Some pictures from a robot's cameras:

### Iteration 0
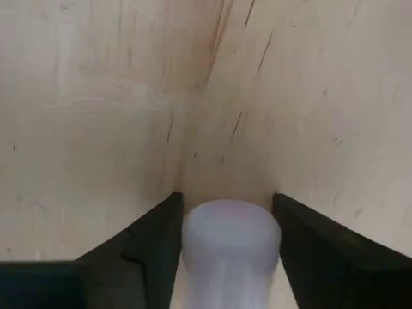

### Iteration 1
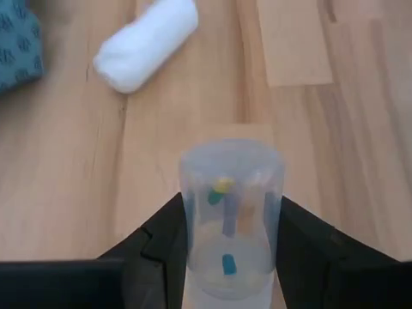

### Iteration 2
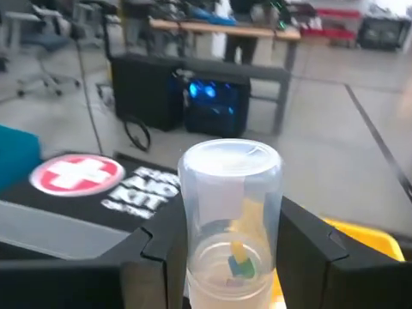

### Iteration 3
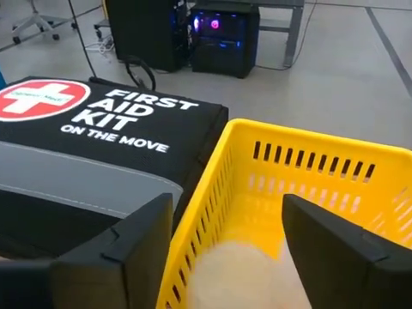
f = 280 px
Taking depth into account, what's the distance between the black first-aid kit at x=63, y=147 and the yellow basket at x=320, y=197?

~163 mm

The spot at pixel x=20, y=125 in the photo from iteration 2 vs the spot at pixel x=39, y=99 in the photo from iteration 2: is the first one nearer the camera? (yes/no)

yes

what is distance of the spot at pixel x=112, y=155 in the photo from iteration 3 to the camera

~143 mm

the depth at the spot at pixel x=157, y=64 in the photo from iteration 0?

~85 mm

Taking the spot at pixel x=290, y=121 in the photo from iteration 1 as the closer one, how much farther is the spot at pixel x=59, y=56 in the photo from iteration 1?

~36 mm

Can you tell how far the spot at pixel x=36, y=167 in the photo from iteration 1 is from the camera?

~170 mm

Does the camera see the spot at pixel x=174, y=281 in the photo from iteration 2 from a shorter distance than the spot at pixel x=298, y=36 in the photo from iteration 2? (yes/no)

yes

